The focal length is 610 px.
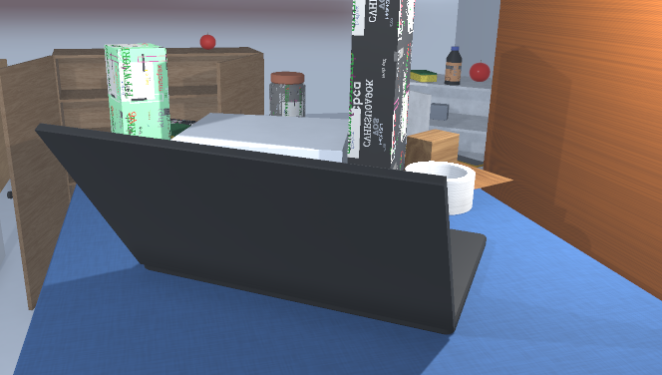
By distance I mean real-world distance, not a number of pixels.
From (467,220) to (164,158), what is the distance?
46.7 centimetres

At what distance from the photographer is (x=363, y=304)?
550 mm

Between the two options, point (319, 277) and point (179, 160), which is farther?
point (319, 277)

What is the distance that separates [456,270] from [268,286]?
0.20 m

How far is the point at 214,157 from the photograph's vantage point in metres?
0.44

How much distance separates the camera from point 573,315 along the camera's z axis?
578mm

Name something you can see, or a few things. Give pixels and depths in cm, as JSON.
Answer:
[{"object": "box", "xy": [138, 90], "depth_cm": 88.5}, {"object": "laptop", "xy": [280, 223], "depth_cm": 48.2}, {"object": "block", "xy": [432, 147], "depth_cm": 96.9}]

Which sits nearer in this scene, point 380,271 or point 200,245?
point 380,271

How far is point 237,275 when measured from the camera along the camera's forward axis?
0.59m

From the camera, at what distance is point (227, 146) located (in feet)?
2.84

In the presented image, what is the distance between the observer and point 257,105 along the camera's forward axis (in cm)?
259.9

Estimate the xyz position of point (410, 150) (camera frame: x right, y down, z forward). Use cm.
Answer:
(13.0, -6.2, 100.0)

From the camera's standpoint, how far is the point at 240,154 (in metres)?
0.43

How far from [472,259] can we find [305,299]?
19.7 centimetres

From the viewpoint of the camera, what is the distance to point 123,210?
0.56 m

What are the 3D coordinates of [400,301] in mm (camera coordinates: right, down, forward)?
(59, 98, 522)

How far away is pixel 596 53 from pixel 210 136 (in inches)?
25.54
